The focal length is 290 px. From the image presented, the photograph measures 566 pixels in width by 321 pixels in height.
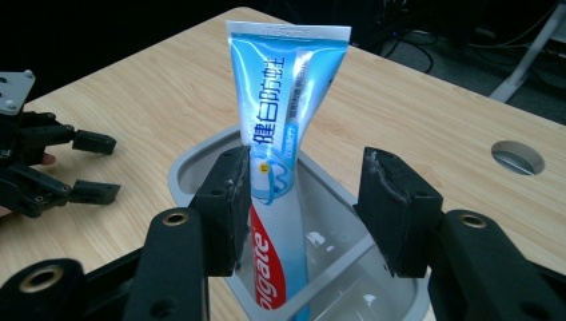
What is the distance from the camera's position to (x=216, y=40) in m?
0.49

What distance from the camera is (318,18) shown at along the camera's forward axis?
4.329ft

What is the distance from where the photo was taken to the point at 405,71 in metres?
0.41

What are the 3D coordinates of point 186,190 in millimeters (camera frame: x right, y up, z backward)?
(-59, -19, -179)

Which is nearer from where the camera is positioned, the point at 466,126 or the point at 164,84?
the point at 466,126

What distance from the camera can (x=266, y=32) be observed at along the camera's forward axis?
13.5 centimetres

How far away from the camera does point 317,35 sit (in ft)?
0.43

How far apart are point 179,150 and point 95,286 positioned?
0.29 m

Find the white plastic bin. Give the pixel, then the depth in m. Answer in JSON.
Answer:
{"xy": [200, 161], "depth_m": 0.189}

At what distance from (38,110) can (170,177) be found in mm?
362

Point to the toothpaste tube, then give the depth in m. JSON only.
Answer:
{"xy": [283, 134], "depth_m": 0.135}

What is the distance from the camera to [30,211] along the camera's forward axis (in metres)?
0.23

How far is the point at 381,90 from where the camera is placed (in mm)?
389

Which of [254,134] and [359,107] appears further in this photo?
[359,107]

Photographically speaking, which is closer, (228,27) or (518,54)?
(228,27)

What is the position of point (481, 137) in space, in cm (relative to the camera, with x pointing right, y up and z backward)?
(22.6, 2.6, -32.7)

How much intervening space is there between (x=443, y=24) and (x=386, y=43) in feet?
0.98

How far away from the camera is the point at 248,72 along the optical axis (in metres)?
0.14

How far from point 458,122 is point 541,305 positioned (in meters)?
0.35
